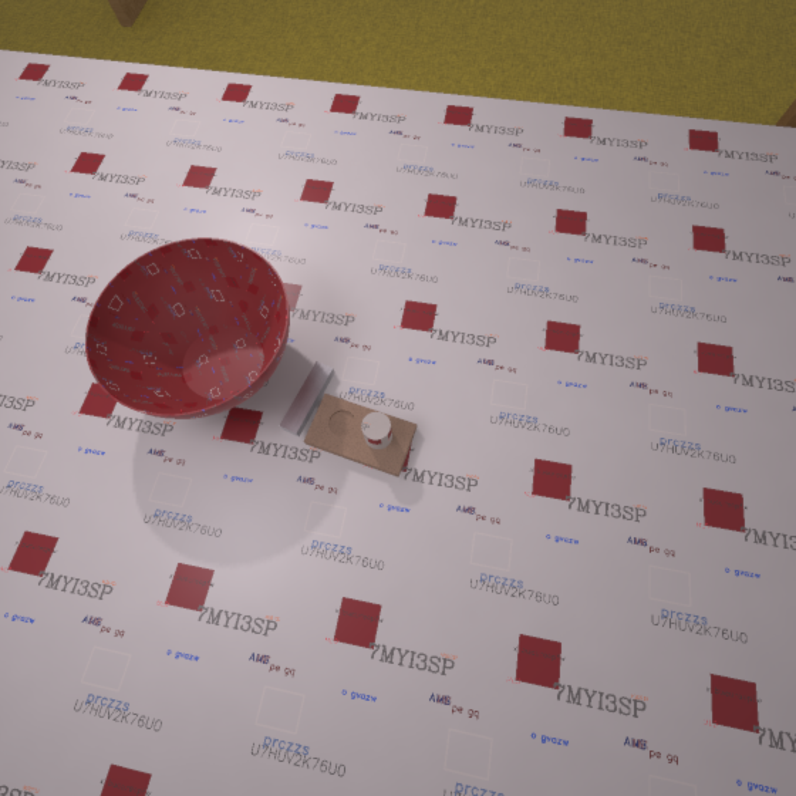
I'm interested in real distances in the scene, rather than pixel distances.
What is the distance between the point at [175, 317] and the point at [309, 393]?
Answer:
8.4 inches
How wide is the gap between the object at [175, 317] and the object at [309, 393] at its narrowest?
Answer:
1.7 inches
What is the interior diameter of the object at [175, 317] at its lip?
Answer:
9.0 inches
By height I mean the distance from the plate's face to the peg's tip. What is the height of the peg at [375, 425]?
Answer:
1.6 inches
